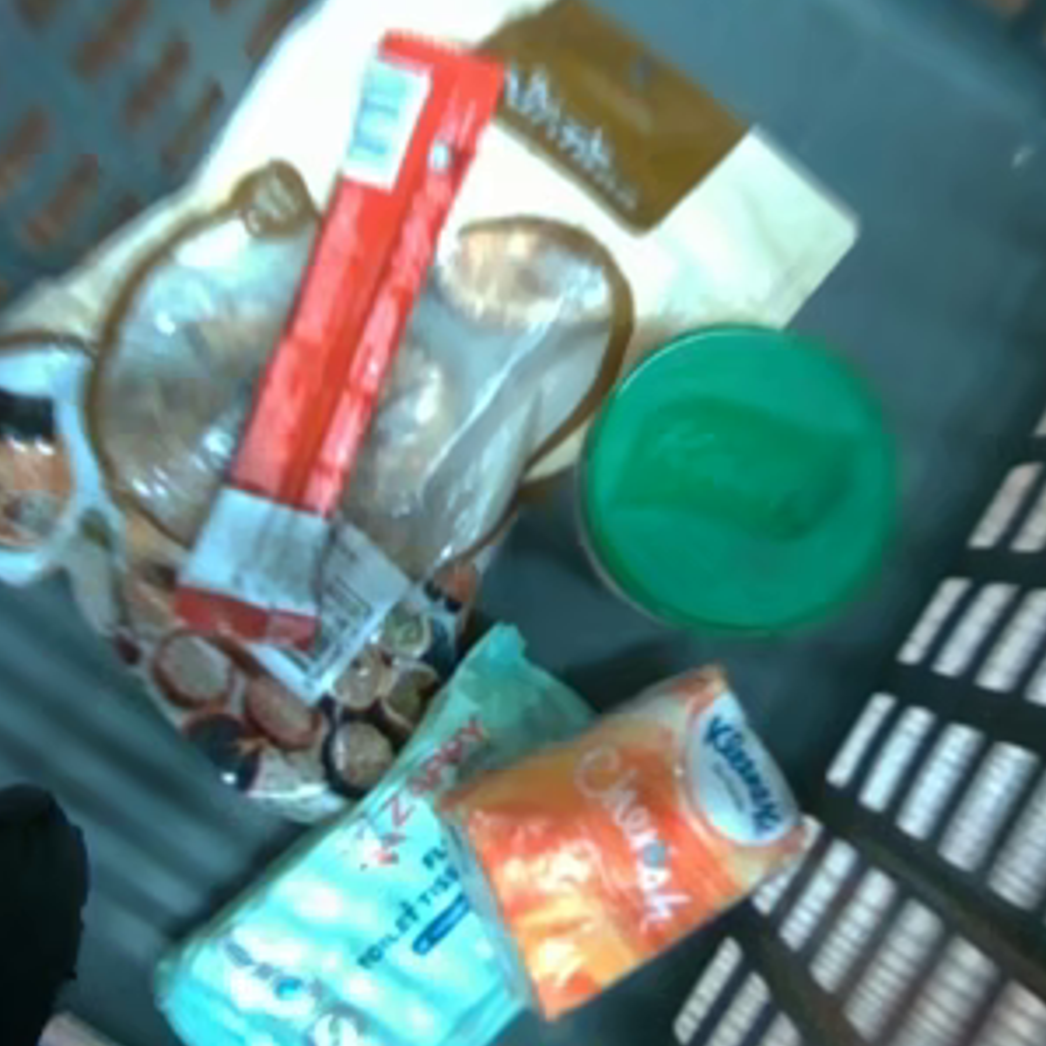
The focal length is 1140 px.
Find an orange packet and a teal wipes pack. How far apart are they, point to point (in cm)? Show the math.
Orange packet: pixel (624, 834), depth ≈ 25.6 cm
Teal wipes pack: pixel (344, 974), depth ≈ 27.5 cm
Gap across the image ≈ 8.0 cm
Depth gap = 27.5 − 25.6 = 1.9 cm
Distance = √(gap across the image² + depth gap²) = √(8.0² + 1.9²) = 8.2 cm
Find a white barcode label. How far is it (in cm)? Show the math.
Location: (397, 85)
Edge pixels: (366, 185), (401, 67)
Apparent size = √((401 − 366)² + (185 − 67)²) = 123 px
Physical size ≈ 3.2 cm
Depth = focal length × physical size / apparent size = 1140 × 3.2 / 123 = 29.7 cm
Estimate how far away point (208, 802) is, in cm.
29.7
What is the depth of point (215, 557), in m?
0.267
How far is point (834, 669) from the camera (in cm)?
31.1
